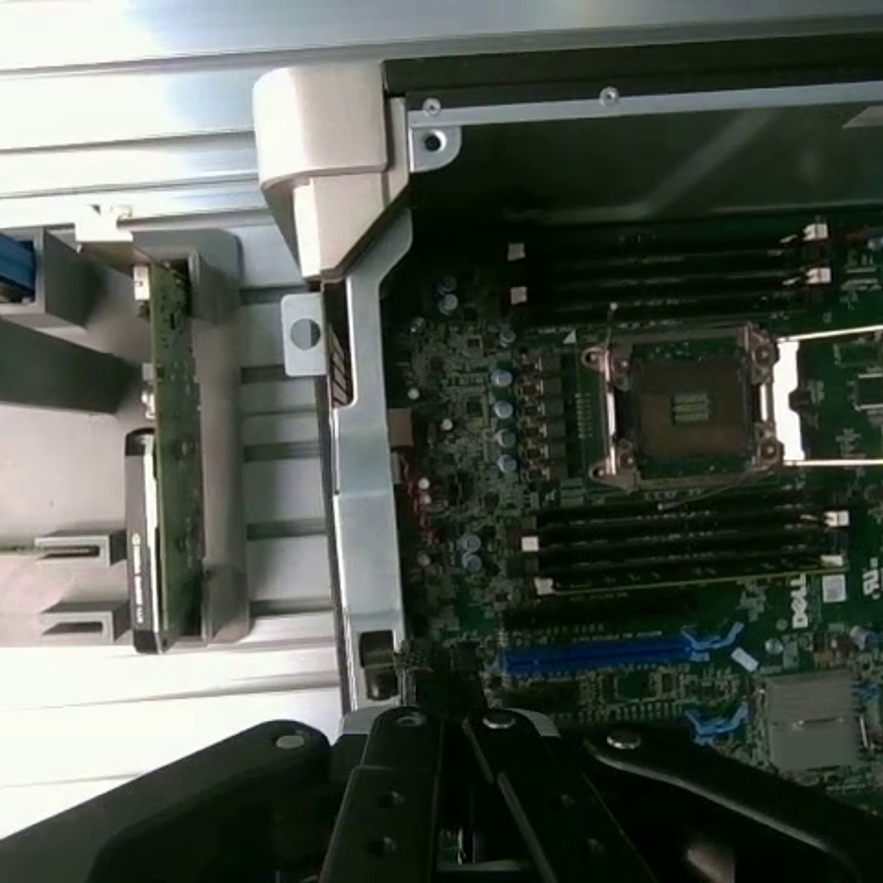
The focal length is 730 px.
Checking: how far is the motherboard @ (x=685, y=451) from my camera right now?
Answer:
roughly 35.2 cm
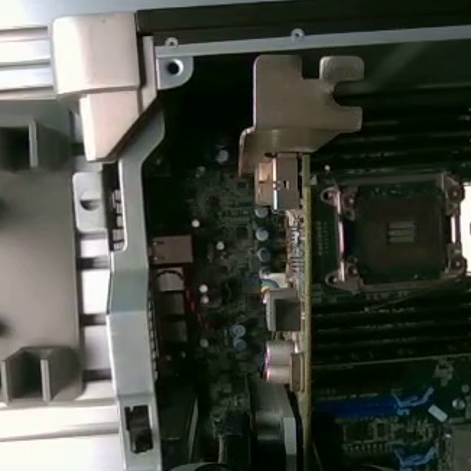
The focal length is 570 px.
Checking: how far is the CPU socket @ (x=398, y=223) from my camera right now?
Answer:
roughly 37.8 cm
